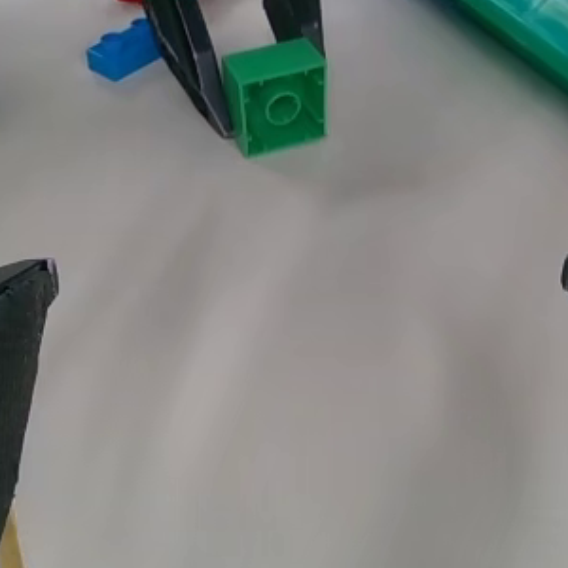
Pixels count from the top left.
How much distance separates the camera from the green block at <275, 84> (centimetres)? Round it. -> approx. 25cm
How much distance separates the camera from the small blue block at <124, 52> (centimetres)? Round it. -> approx. 28cm
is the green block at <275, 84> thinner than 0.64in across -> no
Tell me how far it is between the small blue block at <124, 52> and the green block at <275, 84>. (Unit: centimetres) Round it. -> approx. 7cm
